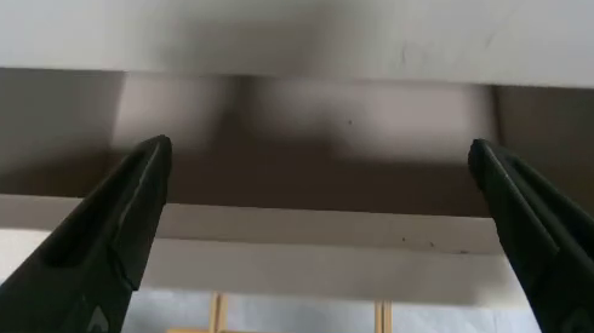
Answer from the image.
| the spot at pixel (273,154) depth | 311 millimetres |
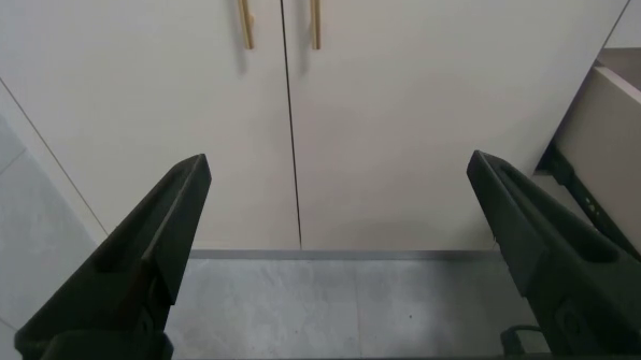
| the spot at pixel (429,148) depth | 543 millimetres |
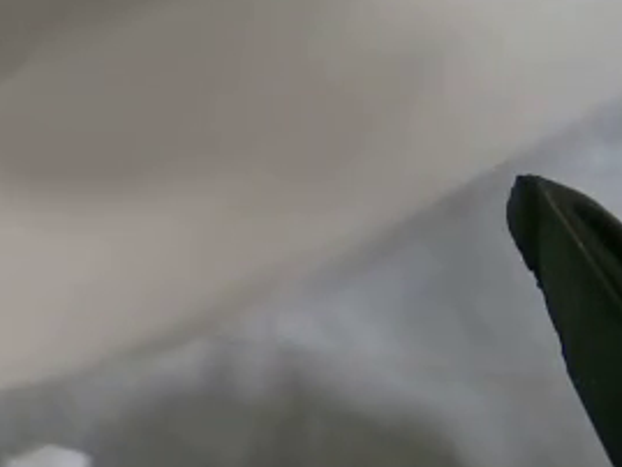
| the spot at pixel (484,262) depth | 681 millimetres |
